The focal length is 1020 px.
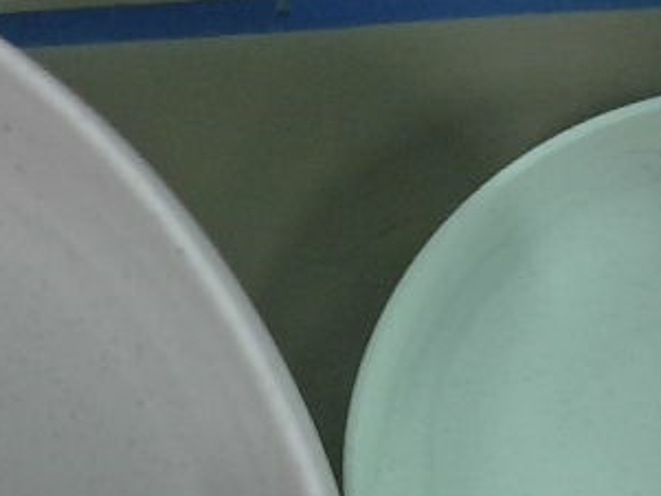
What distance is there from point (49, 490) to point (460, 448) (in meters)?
0.140

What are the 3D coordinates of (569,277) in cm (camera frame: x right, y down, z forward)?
(6.5, 0.8, 28.3)

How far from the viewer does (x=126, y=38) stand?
0.299 m

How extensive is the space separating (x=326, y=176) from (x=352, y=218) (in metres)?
0.015

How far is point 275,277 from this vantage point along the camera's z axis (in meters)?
0.304

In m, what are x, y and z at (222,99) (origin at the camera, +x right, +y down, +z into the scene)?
(-0.032, -0.043, 0.302)

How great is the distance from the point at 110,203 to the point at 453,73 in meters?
0.168

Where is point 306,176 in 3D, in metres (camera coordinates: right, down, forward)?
(-0.007, -0.021, 0.304)

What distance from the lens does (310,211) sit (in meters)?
0.304

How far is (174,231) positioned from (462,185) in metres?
0.168

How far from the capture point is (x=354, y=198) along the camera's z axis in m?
0.304

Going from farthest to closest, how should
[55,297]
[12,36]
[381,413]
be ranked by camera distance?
[12,36] → [381,413] → [55,297]

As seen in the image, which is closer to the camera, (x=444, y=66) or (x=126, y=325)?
(x=126, y=325)

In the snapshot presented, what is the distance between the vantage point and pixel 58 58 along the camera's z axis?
29.9cm

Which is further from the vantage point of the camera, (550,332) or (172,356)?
(550,332)

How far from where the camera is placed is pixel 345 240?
30.3cm

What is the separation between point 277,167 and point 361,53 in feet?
0.133

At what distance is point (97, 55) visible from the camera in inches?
11.77

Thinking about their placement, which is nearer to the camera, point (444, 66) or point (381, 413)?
point (381, 413)

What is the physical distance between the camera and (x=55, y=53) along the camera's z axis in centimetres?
29.9

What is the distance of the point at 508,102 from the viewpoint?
30.2 centimetres

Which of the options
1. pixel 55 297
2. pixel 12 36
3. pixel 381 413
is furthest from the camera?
pixel 12 36

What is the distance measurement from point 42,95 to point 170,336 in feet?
0.136
